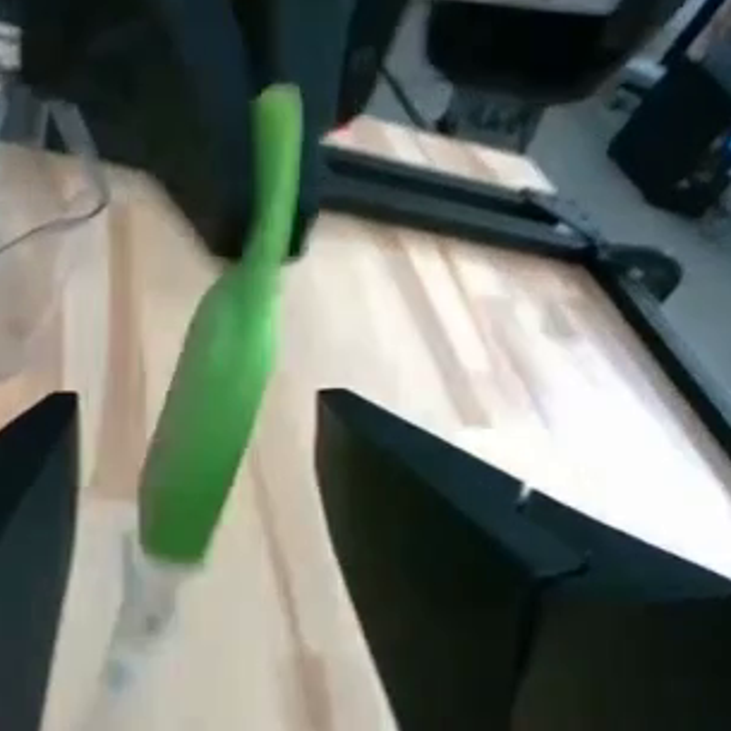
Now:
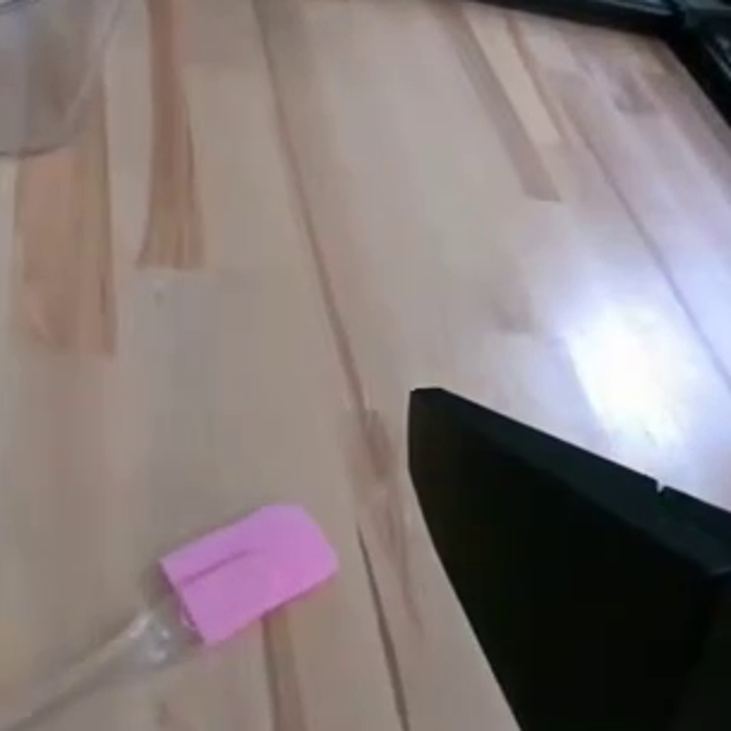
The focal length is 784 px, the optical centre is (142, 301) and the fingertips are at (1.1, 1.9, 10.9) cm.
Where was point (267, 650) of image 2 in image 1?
out of view
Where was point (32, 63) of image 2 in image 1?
out of view
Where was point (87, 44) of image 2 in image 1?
[47, 284]
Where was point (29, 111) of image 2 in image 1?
out of view
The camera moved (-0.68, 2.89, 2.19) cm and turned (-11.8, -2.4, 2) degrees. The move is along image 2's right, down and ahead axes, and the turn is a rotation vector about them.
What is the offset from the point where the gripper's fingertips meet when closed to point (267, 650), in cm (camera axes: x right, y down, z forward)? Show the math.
Match in image 1: out of view, so can't triangulate
Depth by eye ≈ 25.3 cm
Right of the camera = (x − centre x) × depth ÷ focal length = (267 − 142) × 25.3 ÷ 784 = 4.0 cm
Down from the camera = (y − centre y) × depth ÷ focal length = (650 − 301) × 25.3 ÷ 784 = 11.3 cm
From the fingertips = (right, down, depth) − fingertips = (4.0, 11.3, 25.3) − (1.1, 1.9, 10.9) = (2.9, 9.4, 14.4) cm
Between the fingers? no
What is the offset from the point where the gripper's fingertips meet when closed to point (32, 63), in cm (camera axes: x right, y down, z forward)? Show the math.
Match in image 1: out of view, so can't triangulate
Depth by eye ≈ 31.9 cm
Right of the camera = (x − centre x) × depth ÷ focal length = (32 − 142) × 31.9 ÷ 784 = -4.5 cm
Down from the camera = (y − centre y) × depth ÷ focal length = (63 − 301) × 31.9 ÷ 784 = -9.7 cm
From the fingertips = (right, down, depth) − fingertips = (-4.5, -9.7, 31.9) − (1.1, 1.9, 10.9) = (-5.6, -11.6, 21.0) cm
Between the fingers? no
